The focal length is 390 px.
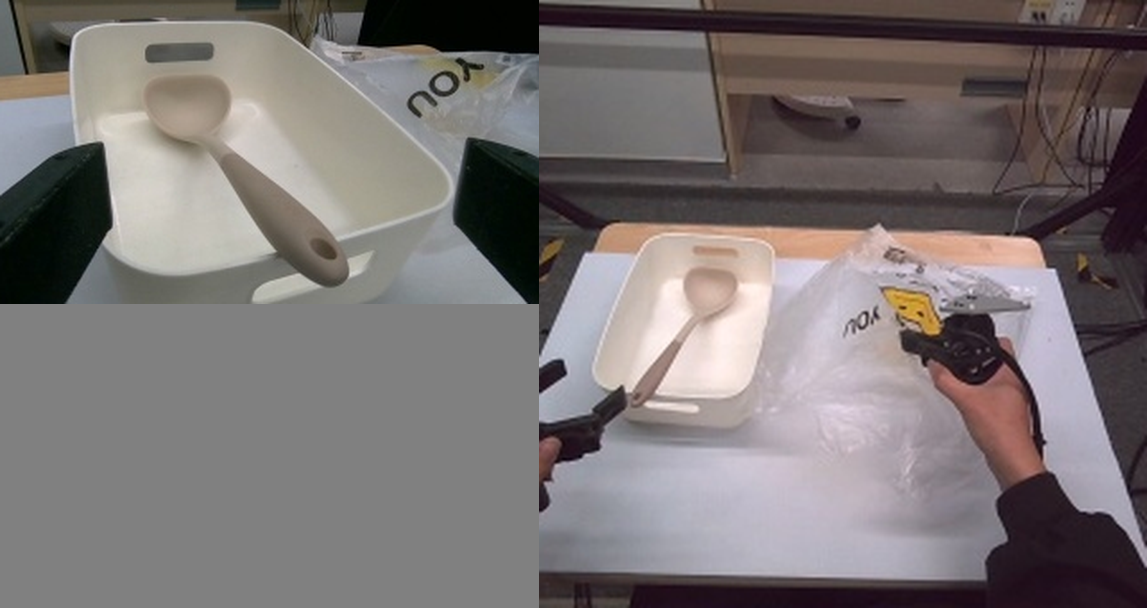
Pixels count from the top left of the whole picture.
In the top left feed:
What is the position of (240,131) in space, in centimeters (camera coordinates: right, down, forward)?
(-3.0, -2.1, 39.7)

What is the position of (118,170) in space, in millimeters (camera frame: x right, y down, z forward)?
(-128, 16, 322)

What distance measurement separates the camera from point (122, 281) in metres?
0.16

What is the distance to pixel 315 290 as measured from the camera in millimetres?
208

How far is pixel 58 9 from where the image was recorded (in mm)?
1246

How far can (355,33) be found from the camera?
1.96 meters

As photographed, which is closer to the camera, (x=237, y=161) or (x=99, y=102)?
(x=237, y=161)

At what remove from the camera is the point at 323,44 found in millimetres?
575

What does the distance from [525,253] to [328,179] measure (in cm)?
26.1

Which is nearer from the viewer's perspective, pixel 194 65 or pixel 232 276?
pixel 232 276

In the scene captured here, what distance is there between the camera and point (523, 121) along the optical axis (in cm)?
49.8

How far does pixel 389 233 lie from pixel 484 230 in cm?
10.8

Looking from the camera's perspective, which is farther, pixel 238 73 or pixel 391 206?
pixel 238 73

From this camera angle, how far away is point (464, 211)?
0.10 metres

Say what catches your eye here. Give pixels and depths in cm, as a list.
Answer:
- spoon (238,170): 21.9 cm

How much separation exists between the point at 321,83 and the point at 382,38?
4.698 feet

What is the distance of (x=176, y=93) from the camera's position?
375mm

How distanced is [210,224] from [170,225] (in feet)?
0.10
